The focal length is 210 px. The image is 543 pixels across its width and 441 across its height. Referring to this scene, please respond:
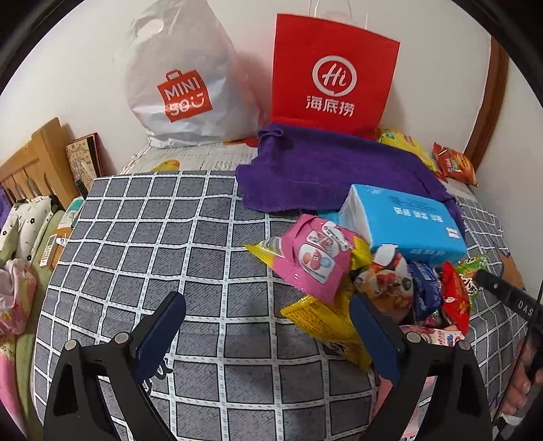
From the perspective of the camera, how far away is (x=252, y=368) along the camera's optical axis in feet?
0.452

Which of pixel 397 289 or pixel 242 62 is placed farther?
pixel 242 62

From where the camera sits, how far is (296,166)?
32.1cm

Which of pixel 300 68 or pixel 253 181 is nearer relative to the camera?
pixel 253 181

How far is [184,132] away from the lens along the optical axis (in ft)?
1.120

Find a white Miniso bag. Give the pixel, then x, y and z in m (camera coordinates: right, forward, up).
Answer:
[183, 81], at (-0.143, 0.261, 0.261)

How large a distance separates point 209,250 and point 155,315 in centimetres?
13.5

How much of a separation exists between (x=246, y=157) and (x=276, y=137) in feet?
0.204

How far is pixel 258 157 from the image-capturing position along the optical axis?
291 millimetres

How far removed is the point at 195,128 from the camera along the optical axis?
339 millimetres

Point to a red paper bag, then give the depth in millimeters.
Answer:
[333,71], 278 millimeters

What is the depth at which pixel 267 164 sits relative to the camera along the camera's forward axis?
0.258 m

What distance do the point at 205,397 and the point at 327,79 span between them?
1.557ft

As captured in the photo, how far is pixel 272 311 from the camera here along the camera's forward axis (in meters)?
0.174

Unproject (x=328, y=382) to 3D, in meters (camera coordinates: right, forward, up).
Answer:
(0.048, 0.131, -0.117)

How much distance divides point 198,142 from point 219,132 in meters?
0.051

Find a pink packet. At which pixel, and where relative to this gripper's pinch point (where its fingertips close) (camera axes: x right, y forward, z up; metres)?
[316,258], offset (0.032, 0.007, 0.020)

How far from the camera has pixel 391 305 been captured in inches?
5.26

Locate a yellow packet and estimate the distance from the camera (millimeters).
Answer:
[322,322], 138 millimeters

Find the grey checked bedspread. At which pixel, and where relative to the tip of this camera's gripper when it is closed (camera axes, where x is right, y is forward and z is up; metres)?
(163, 237), offset (-0.120, 0.089, 0.032)

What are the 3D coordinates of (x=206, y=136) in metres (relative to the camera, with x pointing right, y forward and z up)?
(-0.120, 0.361, 0.193)

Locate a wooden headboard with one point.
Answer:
[31,163]

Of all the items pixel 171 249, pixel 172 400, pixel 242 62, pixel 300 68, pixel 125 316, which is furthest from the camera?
pixel 242 62
